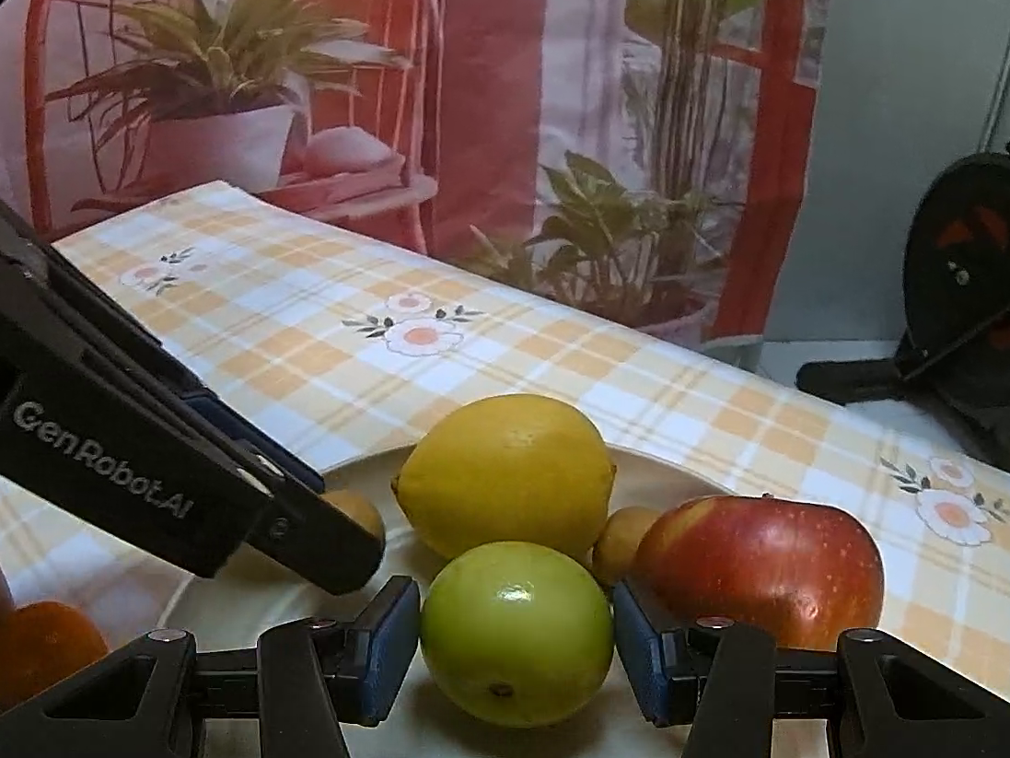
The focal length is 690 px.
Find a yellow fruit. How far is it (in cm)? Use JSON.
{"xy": [510, 467], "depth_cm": 18.8}
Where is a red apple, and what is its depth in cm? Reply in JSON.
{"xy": [796, 570], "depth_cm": 14.4}
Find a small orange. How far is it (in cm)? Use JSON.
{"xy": [40, 646], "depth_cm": 14.8}
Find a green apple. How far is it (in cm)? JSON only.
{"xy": [515, 621], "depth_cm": 12.9}
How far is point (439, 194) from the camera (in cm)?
69.9
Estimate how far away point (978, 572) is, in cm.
22.4
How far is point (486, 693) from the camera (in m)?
0.132
